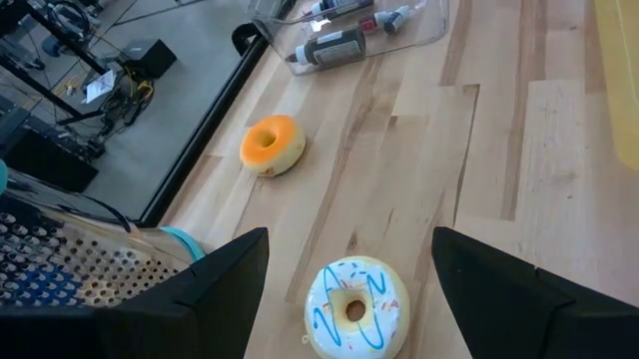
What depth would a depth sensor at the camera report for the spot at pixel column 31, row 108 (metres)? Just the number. 2.91
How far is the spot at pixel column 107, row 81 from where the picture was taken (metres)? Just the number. 3.02
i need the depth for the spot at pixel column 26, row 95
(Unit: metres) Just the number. 2.89
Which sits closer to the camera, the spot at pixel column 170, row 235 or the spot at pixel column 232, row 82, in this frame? spot at pixel column 170, row 235
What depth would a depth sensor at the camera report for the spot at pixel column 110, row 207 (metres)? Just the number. 0.29
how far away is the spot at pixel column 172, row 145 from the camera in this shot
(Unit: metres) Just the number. 2.37
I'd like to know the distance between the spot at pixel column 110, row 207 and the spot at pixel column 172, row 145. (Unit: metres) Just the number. 2.29
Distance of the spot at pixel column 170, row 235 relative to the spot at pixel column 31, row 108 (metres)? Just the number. 3.63
